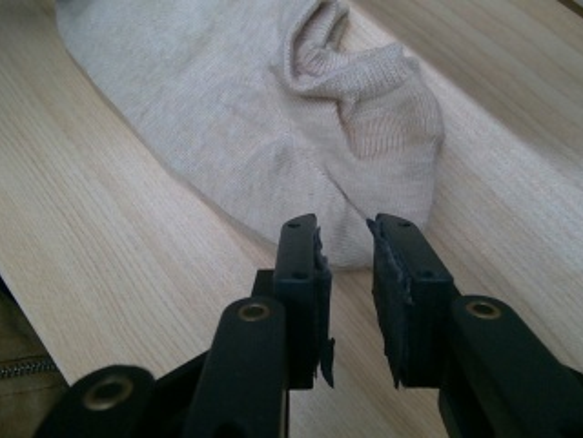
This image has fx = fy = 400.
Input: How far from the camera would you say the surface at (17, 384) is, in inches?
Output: Estimated at 8.0 in.
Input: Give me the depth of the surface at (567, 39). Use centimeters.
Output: I'd say 12.8 cm.
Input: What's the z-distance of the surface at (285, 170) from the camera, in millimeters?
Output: Looks like 143 mm.
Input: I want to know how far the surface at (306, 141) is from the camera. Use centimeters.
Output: Roughly 14.3 cm.
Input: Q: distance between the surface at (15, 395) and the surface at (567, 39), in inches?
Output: It's about 11.1 in.
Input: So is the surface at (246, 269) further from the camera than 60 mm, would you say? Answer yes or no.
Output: yes
